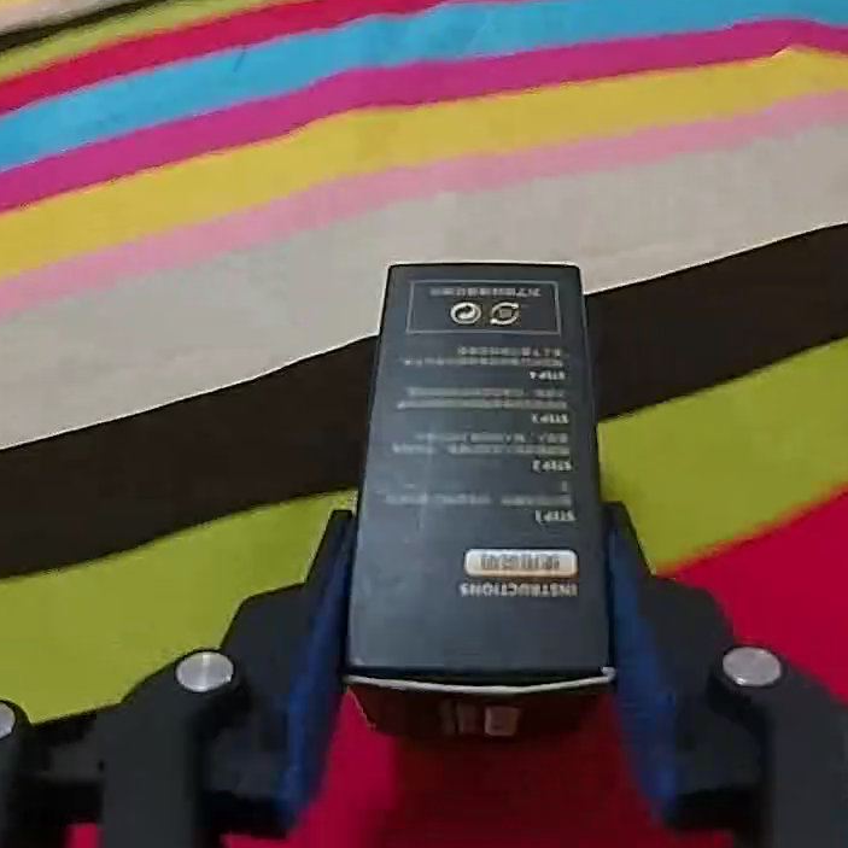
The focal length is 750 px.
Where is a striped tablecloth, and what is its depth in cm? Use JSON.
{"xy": [122, 232], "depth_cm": 24.7}
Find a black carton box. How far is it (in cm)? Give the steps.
Position in the image: (478, 461)
Opposite edges: (357, 500), (604, 500)
Apparent size = 604 - 357 = 247 px
Real size ≈ 3.7 cm
Depth = focal length · real size / apparent size = 750 · 3.7 / 247 = 11.2 cm
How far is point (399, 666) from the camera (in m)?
0.093
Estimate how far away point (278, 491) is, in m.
0.173
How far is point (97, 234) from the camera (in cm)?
24.7
